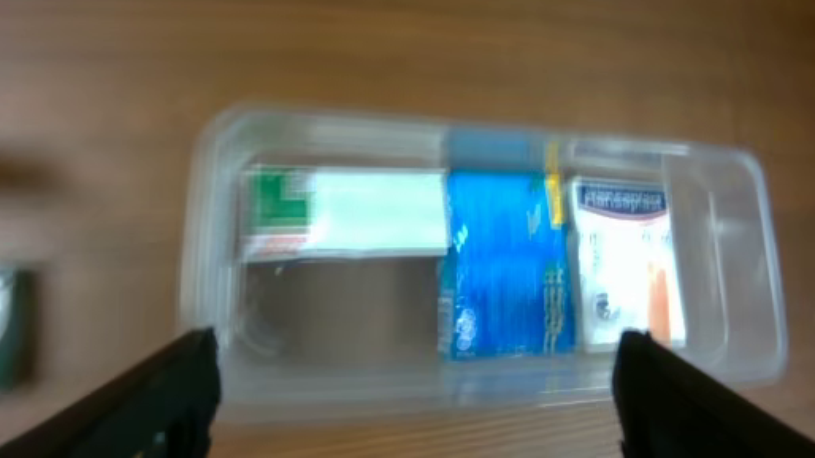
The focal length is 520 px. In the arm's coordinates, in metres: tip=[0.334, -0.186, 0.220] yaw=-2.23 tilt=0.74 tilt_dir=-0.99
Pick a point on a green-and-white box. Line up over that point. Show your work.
Green-and-white box: pixel (343, 209)
Spot straight below the gripper: (307, 314)
Error right in the picture ≈ 0.014 m
Error up in the picture ≈ 0.059 m
Picture right, in the arm's axes = (cos(yaw), sin(yaw)) = (cos(-2.23), sin(-2.23)) = (-0.612, -0.790)
Picture up, in the arm's axes = (-sin(yaw), cos(yaw)) = (0.790, -0.612)
Move = error right × picture right + error up × picture up = 0.014 × (-0.612, -0.790) + 0.059 × (0.790, -0.612) = (0.038, -0.047) m
Goal = tip + move = (0.334, -0.186) + (0.038, -0.047) = (0.372, -0.233) m
Distance to move = √(0.038² + (-0.047)²) = 0.060 m
Already lined up (within 0.02 m)? 0.060 ≥ 0.02, so no
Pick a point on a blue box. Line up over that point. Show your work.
Blue box: pixel (506, 260)
Spot straight below the gripper: (307, 314)
Error right in the picture ≈ 0.115 m
Error up in the picture ≈ 0.033 m
Picture right, in the arm's axes = (cos(yaw), sin(yaw)) = (cos(-2.23), sin(-2.23)) = (-0.612, -0.790)
Picture up, in the arm's axes = (-sin(yaw), cos(yaw)) = (0.790, -0.612)
Move = error right × picture right + error up × picture up = 0.115 × (-0.612, -0.790) + 0.033 × (0.790, -0.612) = (-0.044, -0.111) m
Goal = tip + move = (0.334, -0.186) + (-0.044, -0.111) = (0.290, -0.297) m
Distance to move = √((-0.044)² + (-0.111)²) = 0.119 m
Already lined up (within 0.02 m)? 0.119 ≥ 0.02, so no
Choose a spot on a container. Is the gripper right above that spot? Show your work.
Container: pixel (736, 349)
Spot straight below the gripper: (307, 314)
Error right in the picture ≈ 0.328 m
Error up in the picture ≈ -0.028 m
Picture right, in the arm's axes = (cos(yaw), sin(yaw)) = (cos(-2.23), sin(-2.23)) = (-0.612, -0.790)
Picture up, in the arm's axes = (-sin(yaw), cos(yaw)) = (0.790, -0.612)
Move = error right × picture right + error up × picture up = 0.328 × (-0.612, -0.790) + (-0.028) × (0.790, -0.612) = (-0.223, -0.242) m
Goal = tip + move = (0.334, -0.186) + (-0.223, -0.242) = (0.111, -0.428) m
Distance to move = √((-0.223)² + (-0.242)²) = 0.329 m
Lined up (within 0.02 m)? 0.329 ≥ 0.02, so no
